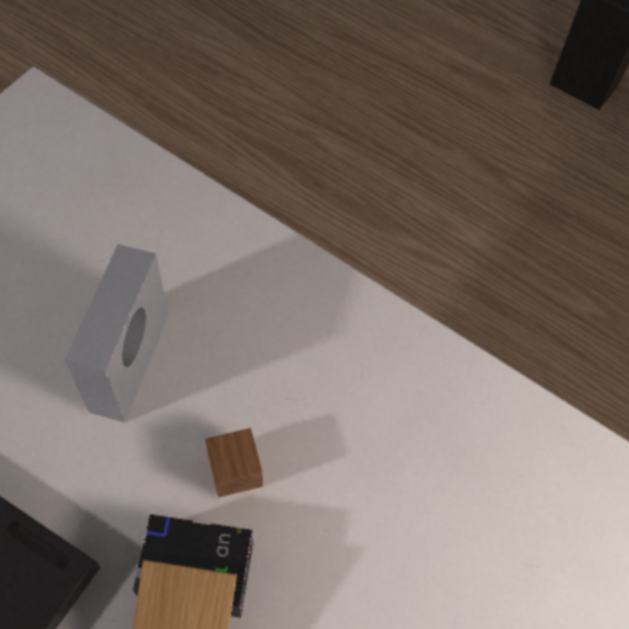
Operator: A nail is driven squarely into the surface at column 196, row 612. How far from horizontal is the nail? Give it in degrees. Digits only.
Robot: 69
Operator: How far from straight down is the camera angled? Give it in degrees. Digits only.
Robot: 30
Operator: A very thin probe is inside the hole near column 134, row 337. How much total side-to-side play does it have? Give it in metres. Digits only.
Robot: 0.042
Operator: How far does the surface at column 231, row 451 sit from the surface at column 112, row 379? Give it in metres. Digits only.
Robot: 0.092
